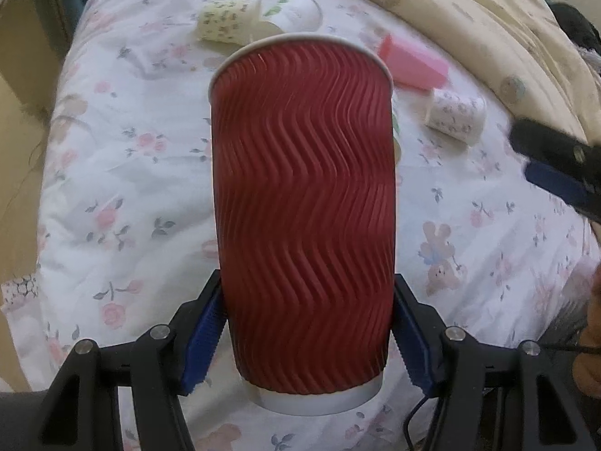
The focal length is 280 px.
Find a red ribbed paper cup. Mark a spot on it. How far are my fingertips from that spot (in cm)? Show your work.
Where the fingertips would meet: pixel (306, 279), depth ≈ 13.1 cm
Red ribbed paper cup: pixel (302, 209), depth ≈ 8.1 cm
Ahead = object depth - fingertip depth = 8.1 - 13.1 = -5.0 cm
Right of the fingertips ≈ -0.1 cm
Down from the fingertips ≈ -3.4 cm
Straight-line distance = √(ahead² + right² + down²) = √((-5.0)² + (-0.1)² + (-3.4)²) = 6.0 cm
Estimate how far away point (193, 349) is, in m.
0.071
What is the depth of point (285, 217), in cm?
8.1
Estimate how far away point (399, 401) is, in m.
0.190
